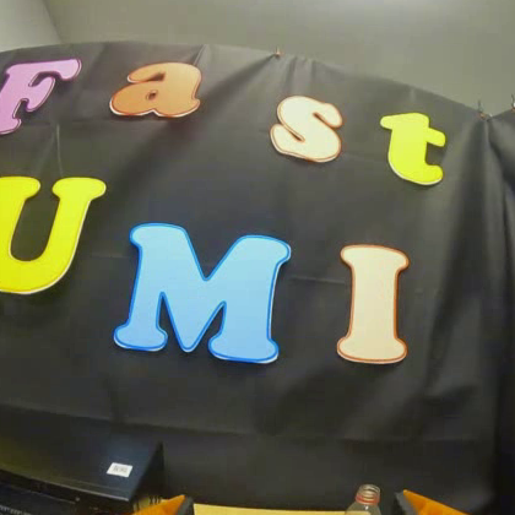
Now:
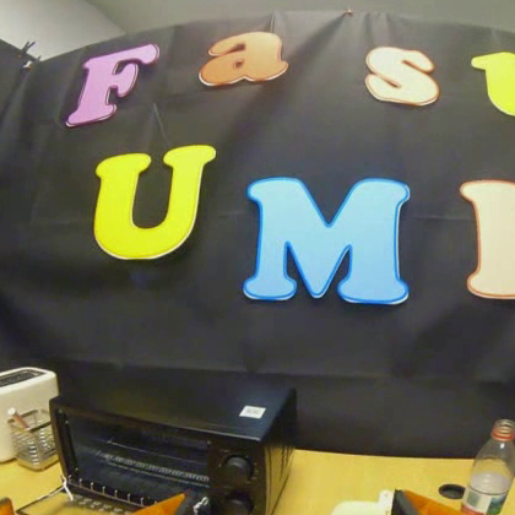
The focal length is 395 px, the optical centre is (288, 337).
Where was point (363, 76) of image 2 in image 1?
[270, 125]
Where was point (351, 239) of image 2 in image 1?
[226, 295]
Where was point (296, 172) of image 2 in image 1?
[181, 219]
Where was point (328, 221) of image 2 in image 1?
[205, 274]
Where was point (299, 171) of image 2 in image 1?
[185, 219]
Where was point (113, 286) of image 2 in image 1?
out of view
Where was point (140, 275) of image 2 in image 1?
[13, 308]
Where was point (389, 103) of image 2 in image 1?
[288, 157]
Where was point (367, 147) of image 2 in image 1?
[257, 201]
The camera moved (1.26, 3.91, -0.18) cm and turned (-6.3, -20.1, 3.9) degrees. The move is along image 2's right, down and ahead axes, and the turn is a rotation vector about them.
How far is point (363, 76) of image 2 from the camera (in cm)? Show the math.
In image 1: (270, 125)
Lens distortion: too large to triangulate
Estimated depth ≈ 75.7 cm
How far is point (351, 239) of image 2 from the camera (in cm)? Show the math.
In image 1: (226, 295)
Lens distortion: too large to triangulate
Estimated depth ≈ 77.7 cm
